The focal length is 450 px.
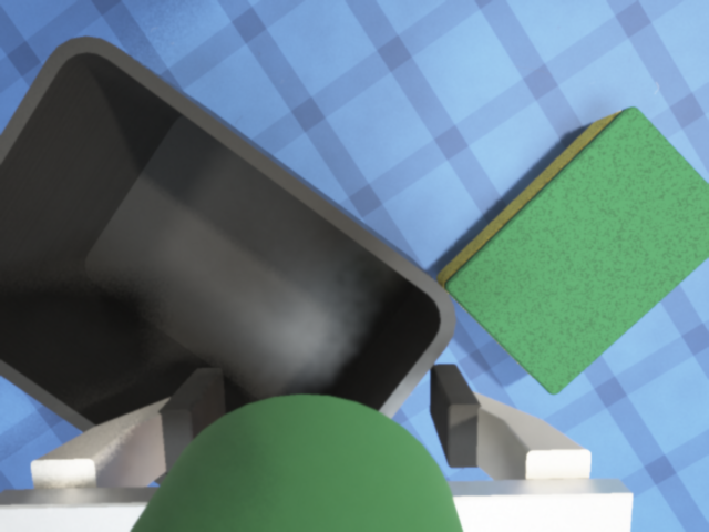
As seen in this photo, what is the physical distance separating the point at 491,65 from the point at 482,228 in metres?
0.072

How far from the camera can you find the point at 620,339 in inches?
8.34

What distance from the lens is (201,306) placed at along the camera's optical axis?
213 millimetres

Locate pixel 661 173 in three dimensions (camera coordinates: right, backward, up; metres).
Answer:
(0.119, -0.176, 0.036)

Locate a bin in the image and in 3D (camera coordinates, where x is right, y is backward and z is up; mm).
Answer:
(187, 257), at (-77, -210, 4)

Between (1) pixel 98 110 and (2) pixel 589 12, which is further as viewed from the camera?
(2) pixel 589 12

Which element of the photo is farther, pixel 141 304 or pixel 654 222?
pixel 141 304

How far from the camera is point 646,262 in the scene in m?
0.180

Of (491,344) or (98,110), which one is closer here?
(98,110)

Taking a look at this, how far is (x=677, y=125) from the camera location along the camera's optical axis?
201mm

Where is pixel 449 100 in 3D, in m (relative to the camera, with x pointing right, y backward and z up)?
(0.042, -0.202, 0.074)

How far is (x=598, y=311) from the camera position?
0.182 metres

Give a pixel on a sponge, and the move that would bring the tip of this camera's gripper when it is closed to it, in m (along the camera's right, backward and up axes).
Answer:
(585, 248), offset (0.100, -0.030, 0.048)

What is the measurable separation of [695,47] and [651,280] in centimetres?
10.6

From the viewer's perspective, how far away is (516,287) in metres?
0.182

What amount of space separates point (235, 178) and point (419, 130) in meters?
0.086

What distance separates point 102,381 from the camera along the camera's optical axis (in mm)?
158

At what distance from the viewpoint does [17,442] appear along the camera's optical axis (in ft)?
0.742

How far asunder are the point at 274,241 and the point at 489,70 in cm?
12.2
